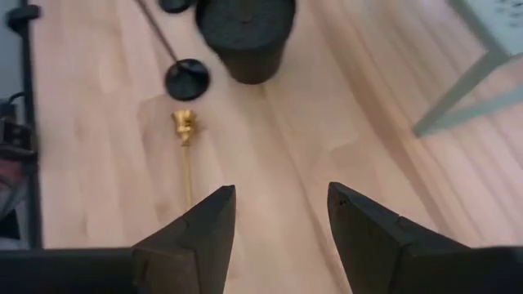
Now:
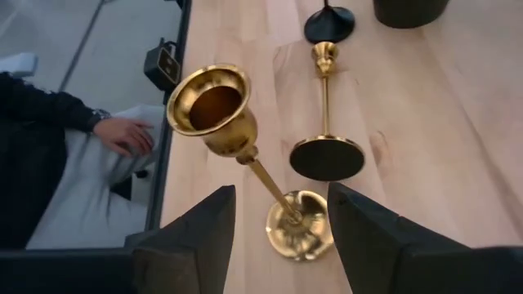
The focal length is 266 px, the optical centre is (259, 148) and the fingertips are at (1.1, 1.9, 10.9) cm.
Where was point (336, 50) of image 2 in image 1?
[193, 115]
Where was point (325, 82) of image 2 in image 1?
[187, 151]
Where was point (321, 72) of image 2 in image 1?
[182, 140]
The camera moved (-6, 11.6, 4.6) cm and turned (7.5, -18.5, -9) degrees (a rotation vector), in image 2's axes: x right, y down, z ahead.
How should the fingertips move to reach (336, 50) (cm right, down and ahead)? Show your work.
Match in image 1: (193, 115)
Lens distortion: small
Without the rotation = (193, 115) rotated by (-7.5, 18.5, 9) degrees = (283, 148)
Parallax in y = 148 − 50 = 98 px
Pixels from centre = 148 − 148 = 0 px
Depth = (focal length × move down − pixels from centre × move ahead) / parallax = (266 × 11.6 − 0 × 4.6) / 98 = (3085.6 − 0) / 98 = 3085.6 / 98 = 31.5 cm
Right of the camera = (x − centre x) × depth / focal length = (336 − 259) × 31.5 / 266 = 9.1 cm
Down from the camera = (y − centre y) × depth / focal length = (50 − 148) × 31.5 / 266 = -11.6 cm
From the fingertips = (right, down, depth) − fingertips = (9.1, -11.6, 31.5) − (1.1, 1.9, 10.9) = (8.0, -13.5, 20.6) cm
Would the fingertips close on that exact spot? no
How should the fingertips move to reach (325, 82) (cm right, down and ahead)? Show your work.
Match in image 1: (187, 151)
Lens distortion: small
Without the rotation = (187, 151) rotated by (-7.5, 18.5, 9) degrees = (272, 181)
Parallax in y = 181 − 82 = 99 px
Pixels from centre = 181 − 148 = 33 px
Depth = (focal length × move down − pixels from centre × move ahead) / parallax = (266 × 11.6 − 33 × 4.6) / 99 = (3085.6 − 151.8) / 99 = 2933.8 / 99 = 29.6 cm
Right of the camera = (x − centre x) × depth / focal length = (325 − 259) × 29.6 / 266 = 7.3 cm
Down from the camera = (y − centre y) × depth / focal length = (82 − 148) × 29.6 / 266 = -7.3 cm
From the fingertips = (right, down, depth) − fingertips = (7.3, -7.3, 29.6) − (1.1, 1.9, 10.9) = (6.2, -9.2, 18.7) cm
Would the fingertips close on that exact spot? no
